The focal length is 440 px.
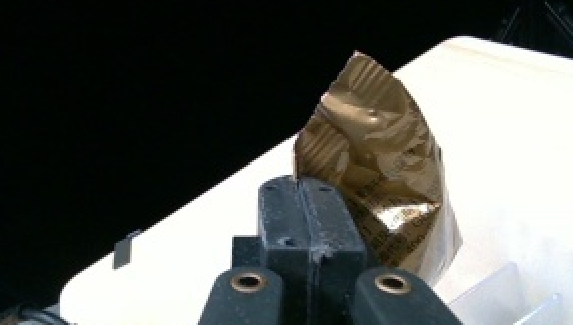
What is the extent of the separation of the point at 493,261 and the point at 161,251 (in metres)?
0.340

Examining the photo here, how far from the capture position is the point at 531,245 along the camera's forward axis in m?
0.246

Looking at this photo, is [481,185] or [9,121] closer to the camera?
[481,185]

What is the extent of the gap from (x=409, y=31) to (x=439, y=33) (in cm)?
10.5

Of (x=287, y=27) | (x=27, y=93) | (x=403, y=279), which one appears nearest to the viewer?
(x=403, y=279)

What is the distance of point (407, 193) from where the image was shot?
0.121 metres

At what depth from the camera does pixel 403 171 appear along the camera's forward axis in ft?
0.388

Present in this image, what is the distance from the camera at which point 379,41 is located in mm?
1203

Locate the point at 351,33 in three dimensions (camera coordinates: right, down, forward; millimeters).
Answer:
(166, -334, 1157)

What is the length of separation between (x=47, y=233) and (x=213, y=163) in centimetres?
47.0

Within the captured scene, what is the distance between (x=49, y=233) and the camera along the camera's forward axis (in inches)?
42.53

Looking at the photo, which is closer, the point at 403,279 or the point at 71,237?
the point at 403,279

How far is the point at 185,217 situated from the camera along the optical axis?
0.514 metres

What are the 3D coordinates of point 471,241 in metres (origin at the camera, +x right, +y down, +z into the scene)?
(0.119, 0.052, 0.289)

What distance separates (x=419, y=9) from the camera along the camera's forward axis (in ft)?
3.965

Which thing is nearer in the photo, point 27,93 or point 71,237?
point 27,93

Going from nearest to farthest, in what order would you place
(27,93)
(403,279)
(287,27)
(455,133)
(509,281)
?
1. (403,279)
2. (509,281)
3. (455,133)
4. (27,93)
5. (287,27)

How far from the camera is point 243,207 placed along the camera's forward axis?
1.598ft

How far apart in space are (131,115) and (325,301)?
1.019 meters

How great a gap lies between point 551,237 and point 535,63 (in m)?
0.346

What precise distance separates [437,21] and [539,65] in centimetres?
80.8

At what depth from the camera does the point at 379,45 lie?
121.0cm

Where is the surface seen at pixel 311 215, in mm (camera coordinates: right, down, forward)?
(5, 11, 90)
